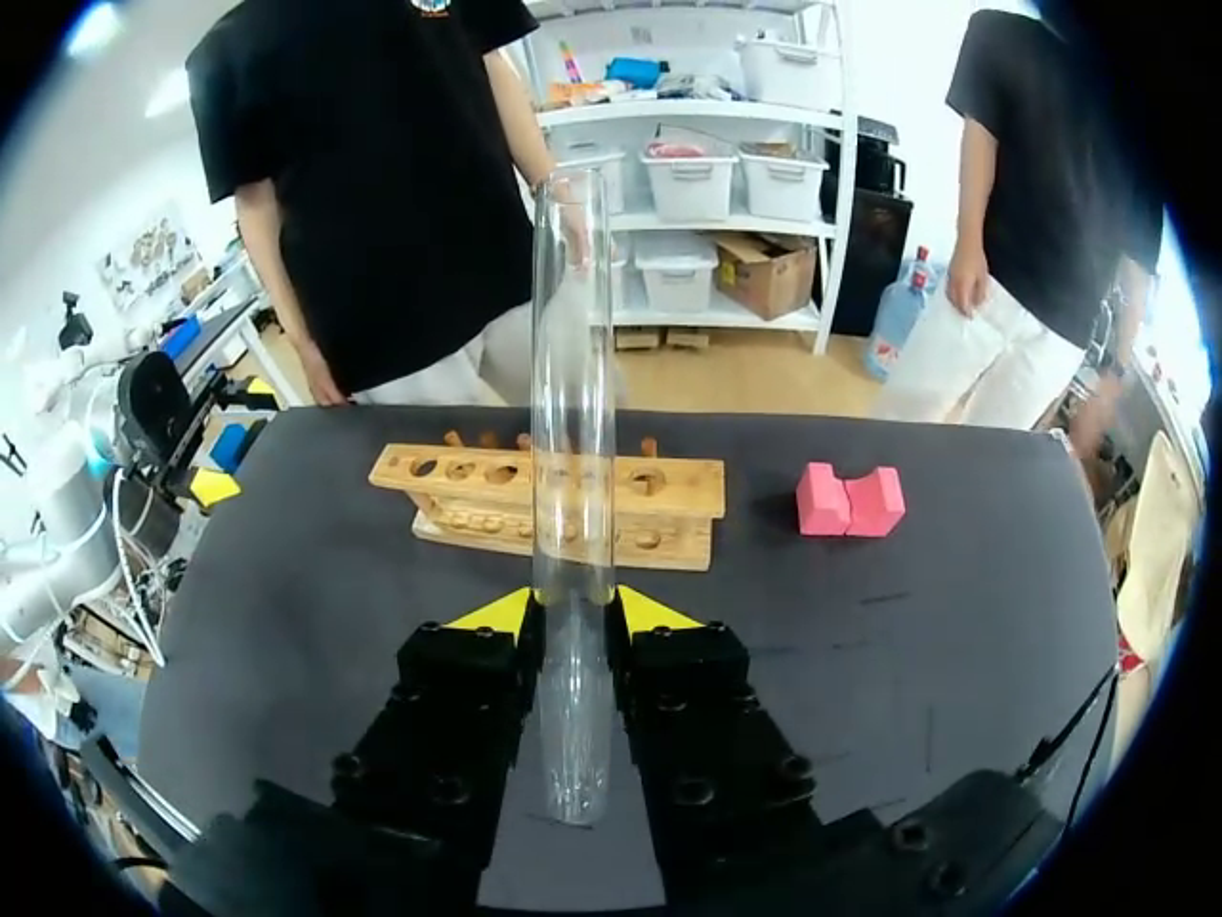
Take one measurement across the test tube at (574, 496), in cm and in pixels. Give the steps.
Physical span ≈ 1.9 cm
Endpoints: (535, 496), (611, 496)
Apparent span = 611 - 535 = 76 px
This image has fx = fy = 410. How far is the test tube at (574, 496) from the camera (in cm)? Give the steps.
Depth = focal length · physical span / apparent span = 410 · 1.9 / 76 = 10.2 cm
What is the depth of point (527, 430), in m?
0.386
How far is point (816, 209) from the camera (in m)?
1.025
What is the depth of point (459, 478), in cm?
25.9
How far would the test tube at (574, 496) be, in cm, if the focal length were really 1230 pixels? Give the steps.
Depth = focal length · physical span / apparent span = 1230 · 1.9 / 76 = 30.8 cm
